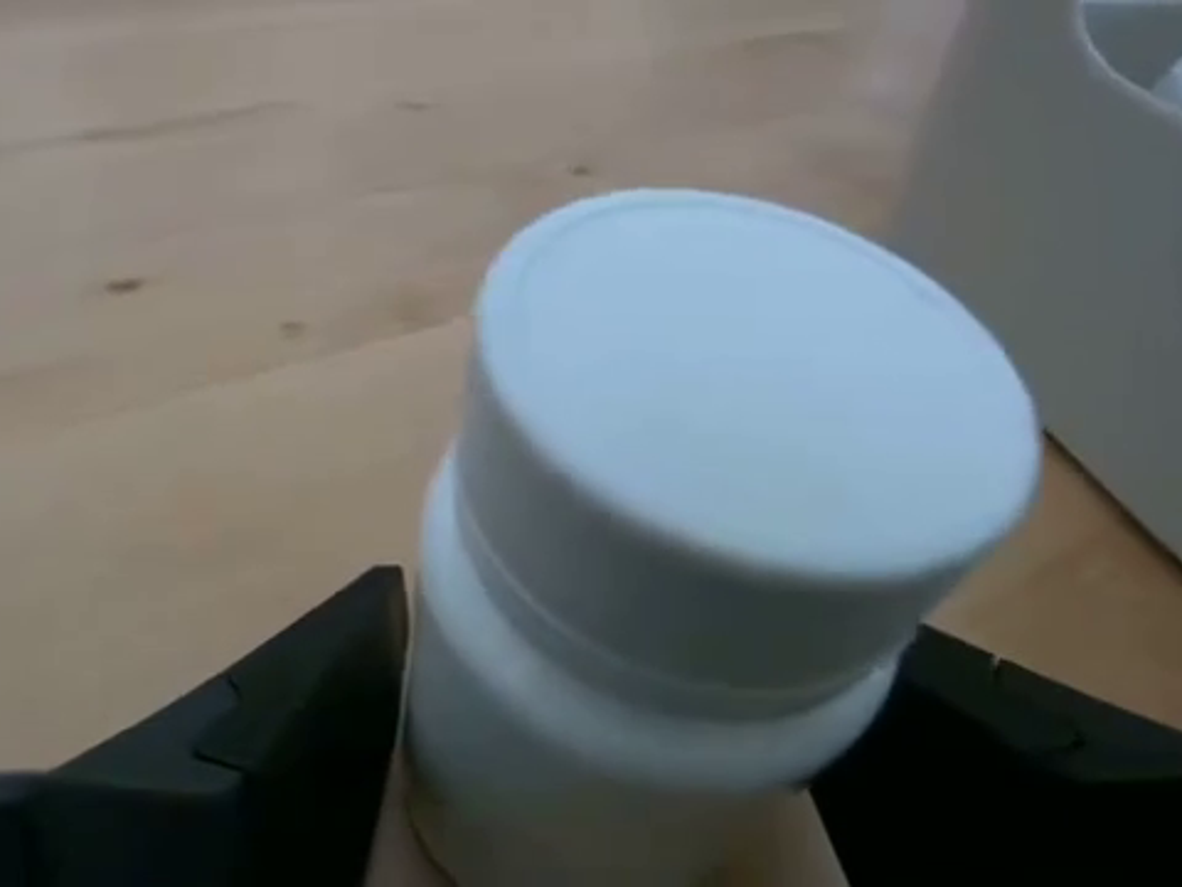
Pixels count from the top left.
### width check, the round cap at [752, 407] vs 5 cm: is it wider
no

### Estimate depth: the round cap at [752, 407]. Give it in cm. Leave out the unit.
5.7

